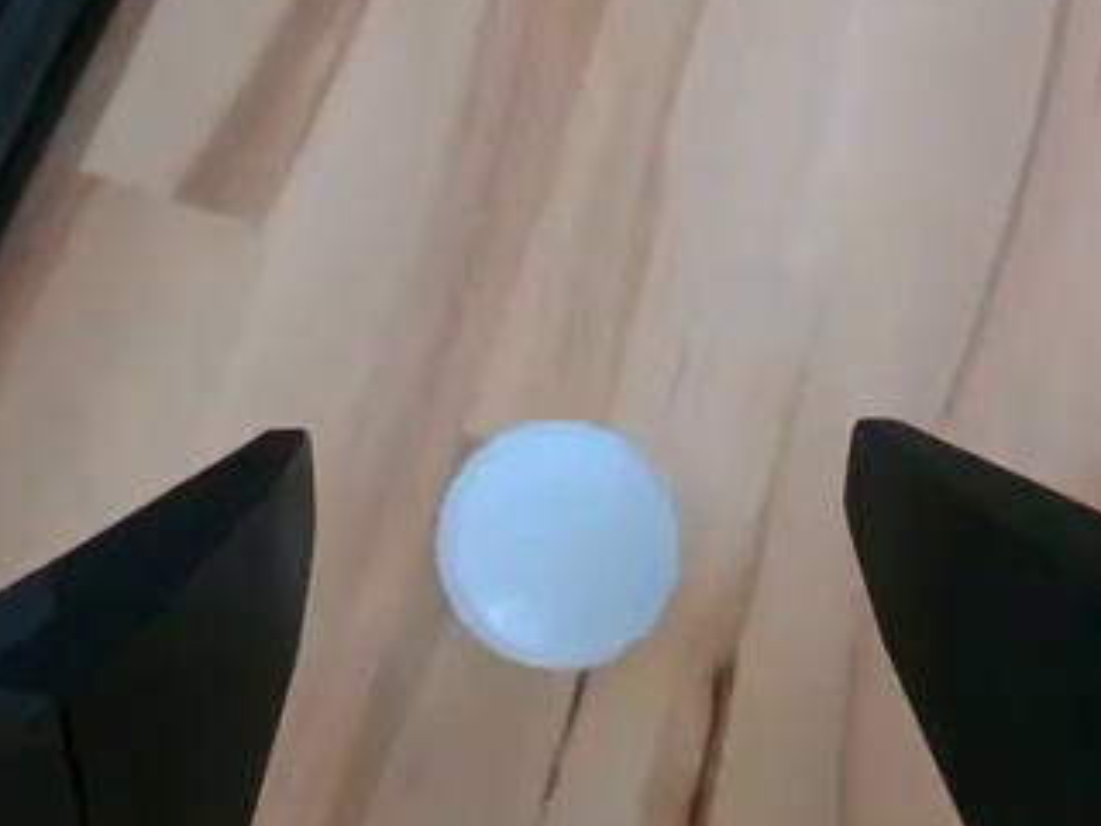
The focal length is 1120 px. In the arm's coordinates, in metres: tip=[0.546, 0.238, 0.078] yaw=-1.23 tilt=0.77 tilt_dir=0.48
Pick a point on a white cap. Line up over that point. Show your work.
White cap: pixel (559, 542)
Where the gripper would land: (579, 492)
Gap right in the picture ≈ -0.002 m
Gap up in the picture ≈ -0.005 m
Picture right, in the arm's axes = (cos(yaw), sin(yaw)) = (cos(-1.23), sin(-1.23)) = (0.334, -0.942)
Picture up, in the arm's axes = (-sin(yaw), cos(yaw)) = (0.942, 0.334)
Move = gap right × picture right + gap up × picture up = -0.002 × (0.334, -0.942) + (-0.005) × (0.942, 0.334) = (-0.005, 0.000) m
New position = tip + move = (0.546, 0.238) + (-0.005, 0.000) = (0.541, 0.238) m
Length of the move = √((-0.005)² + 0.000²) = 0.005 m
Lined up before moving (within 0.02 m)? 0.005 < 0.02, so yes
